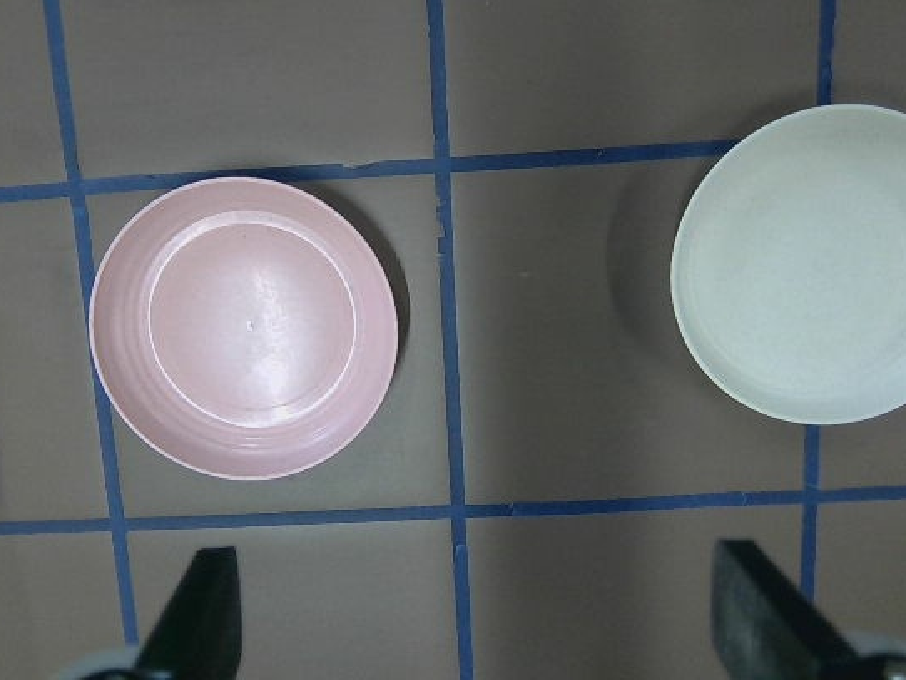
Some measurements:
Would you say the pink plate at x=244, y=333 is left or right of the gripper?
left
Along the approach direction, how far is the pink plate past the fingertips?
366 mm
